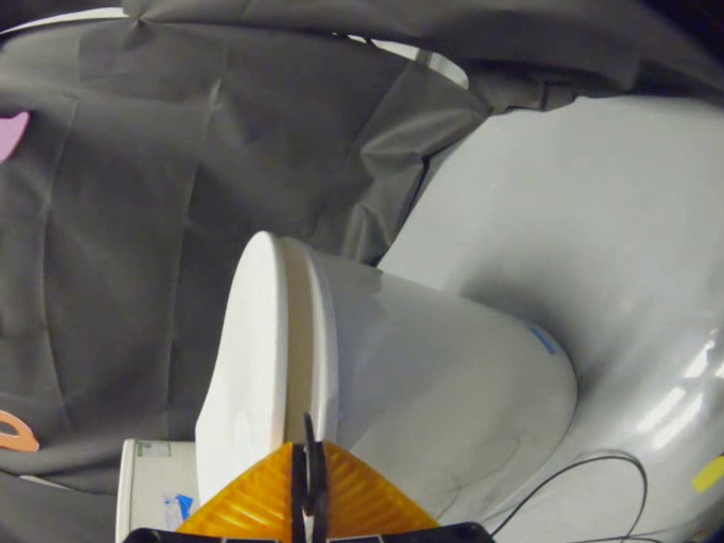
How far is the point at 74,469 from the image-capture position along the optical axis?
2.546 ft

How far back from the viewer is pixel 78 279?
69.0cm

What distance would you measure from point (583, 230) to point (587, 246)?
31 millimetres

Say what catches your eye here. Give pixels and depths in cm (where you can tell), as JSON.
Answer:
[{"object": "seat", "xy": [317, 344]}, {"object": "thin black cable", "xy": [645, 491]}, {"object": "toilet lid", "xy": [243, 365]}, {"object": "white floor", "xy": [630, 238]}, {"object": "bowl", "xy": [449, 386]}, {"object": "white container", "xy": [147, 487], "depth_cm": 35.8}]

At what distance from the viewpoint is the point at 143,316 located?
2.703 ft

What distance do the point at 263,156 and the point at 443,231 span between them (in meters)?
0.493

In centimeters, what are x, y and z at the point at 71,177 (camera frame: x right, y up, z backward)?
(-71.0, 30.7, -59.6)

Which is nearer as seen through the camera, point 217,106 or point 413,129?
point 217,106

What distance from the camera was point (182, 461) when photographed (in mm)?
448

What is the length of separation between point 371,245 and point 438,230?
0.923 ft

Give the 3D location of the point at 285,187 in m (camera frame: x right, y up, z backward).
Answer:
(-0.195, 0.260, -0.869)

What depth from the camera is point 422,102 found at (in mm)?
782

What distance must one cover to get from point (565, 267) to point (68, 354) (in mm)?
1256

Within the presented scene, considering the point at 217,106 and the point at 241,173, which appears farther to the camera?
the point at 241,173

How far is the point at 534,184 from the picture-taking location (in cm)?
53.9

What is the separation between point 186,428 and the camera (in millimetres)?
1026

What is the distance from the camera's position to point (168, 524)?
30.3cm

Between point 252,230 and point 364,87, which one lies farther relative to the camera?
point 252,230
